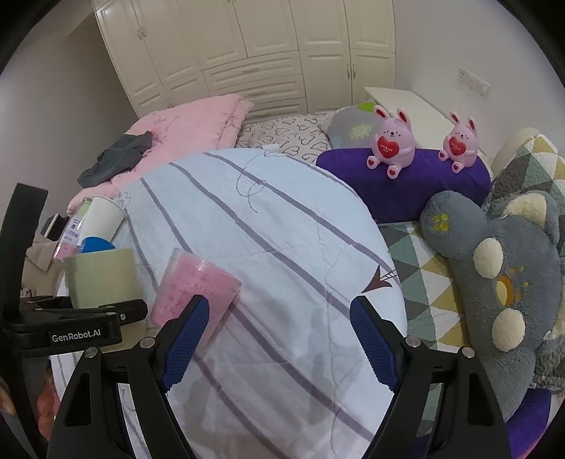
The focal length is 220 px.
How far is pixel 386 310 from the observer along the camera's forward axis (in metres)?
0.169

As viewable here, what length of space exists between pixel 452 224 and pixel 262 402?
56.3 centimetres

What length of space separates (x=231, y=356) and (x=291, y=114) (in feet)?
6.344

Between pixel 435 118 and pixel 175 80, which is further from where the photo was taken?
pixel 175 80

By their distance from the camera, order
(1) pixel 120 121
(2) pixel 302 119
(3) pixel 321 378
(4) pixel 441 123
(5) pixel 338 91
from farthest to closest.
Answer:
(1) pixel 120 121 > (5) pixel 338 91 > (2) pixel 302 119 > (4) pixel 441 123 > (3) pixel 321 378

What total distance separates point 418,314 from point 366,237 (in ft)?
1.270

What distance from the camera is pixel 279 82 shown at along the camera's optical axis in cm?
141.2

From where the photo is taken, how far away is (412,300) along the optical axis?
462 millimetres

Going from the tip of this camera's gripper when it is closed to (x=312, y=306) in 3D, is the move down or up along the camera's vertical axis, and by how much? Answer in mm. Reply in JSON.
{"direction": "down", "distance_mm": 19}

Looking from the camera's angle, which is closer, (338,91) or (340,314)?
(340,314)

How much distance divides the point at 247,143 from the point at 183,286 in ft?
4.003

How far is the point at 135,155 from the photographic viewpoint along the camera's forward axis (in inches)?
30.78

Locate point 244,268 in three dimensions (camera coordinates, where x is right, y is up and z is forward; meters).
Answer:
(-0.035, -0.027, 0.216)

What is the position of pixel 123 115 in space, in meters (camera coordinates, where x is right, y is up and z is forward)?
(-2.356, 1.913, 2.255)

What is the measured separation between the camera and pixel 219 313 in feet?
0.547

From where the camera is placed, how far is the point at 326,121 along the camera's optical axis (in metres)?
1.107

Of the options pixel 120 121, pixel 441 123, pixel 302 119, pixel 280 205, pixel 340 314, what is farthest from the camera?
pixel 120 121

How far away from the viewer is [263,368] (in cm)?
15.8

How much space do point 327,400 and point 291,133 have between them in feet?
4.220

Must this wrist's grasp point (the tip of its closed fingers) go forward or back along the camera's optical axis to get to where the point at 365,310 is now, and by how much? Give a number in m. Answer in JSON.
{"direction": "back", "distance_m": 0.034}

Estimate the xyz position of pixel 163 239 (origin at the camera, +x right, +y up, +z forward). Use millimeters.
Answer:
(-154, 3, 264)

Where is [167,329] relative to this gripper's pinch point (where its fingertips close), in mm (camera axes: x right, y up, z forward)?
(-49, -1, -49)

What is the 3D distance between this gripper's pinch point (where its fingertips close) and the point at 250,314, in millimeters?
71

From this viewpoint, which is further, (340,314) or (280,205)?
(280,205)

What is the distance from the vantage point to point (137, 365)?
56 millimetres

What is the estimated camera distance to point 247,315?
18.8 centimetres

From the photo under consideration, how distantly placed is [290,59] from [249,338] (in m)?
1.834
